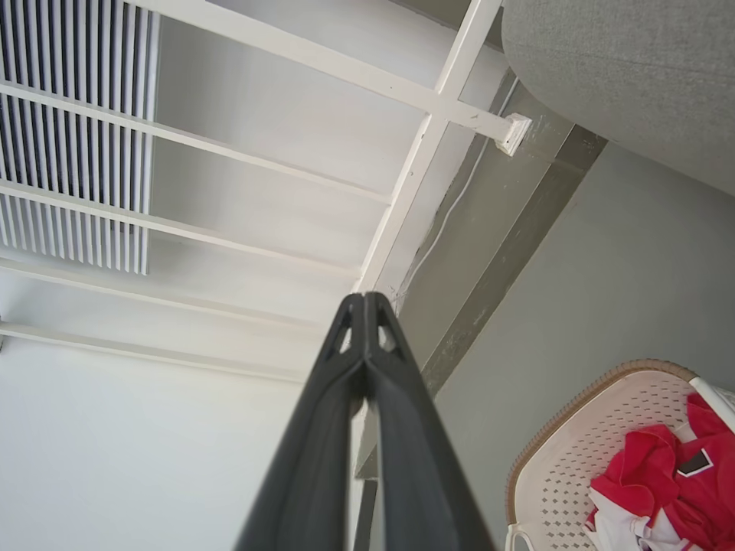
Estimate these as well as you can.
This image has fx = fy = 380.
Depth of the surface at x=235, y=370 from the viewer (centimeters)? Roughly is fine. Maybe 98 centimeters.
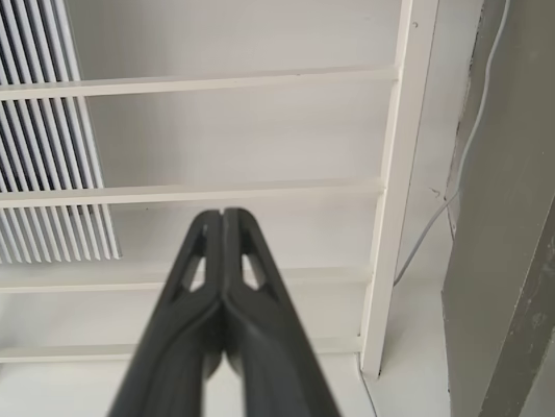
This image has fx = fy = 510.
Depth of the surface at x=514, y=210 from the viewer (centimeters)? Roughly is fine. Maybe 83 centimeters.
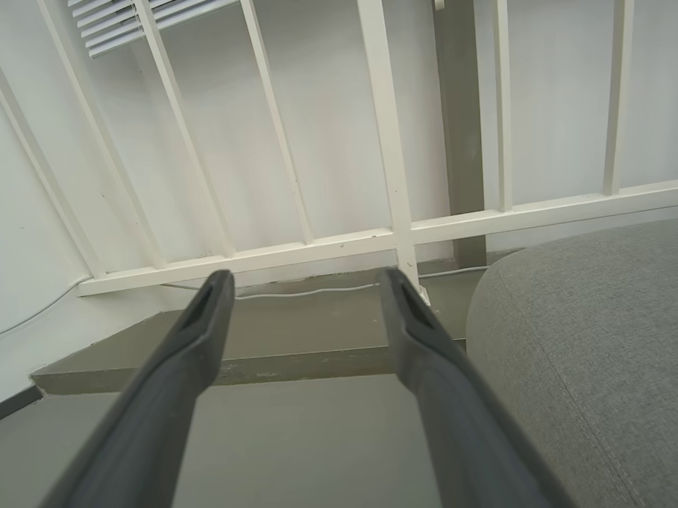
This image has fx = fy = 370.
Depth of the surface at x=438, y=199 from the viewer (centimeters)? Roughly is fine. Maybe 100 centimeters.
